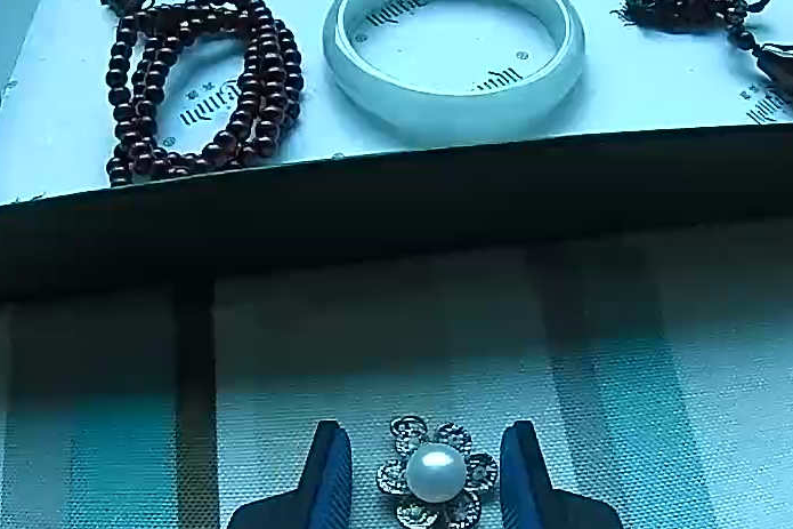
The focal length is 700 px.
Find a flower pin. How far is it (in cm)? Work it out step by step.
Pixel: (436, 480)
Endpoints: (382, 465), (485, 493)
Size in pixels = √((485 − 382)² + (493 − 465)²) = 107 px
Real size ≈ 1.9 cm
Depth = focal length × real size ÷ size in pixels = 700 × 1.9 ÷ 107 = 12.4 cm
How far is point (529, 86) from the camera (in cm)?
16.2
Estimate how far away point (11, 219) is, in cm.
11.6
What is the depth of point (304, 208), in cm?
12.8
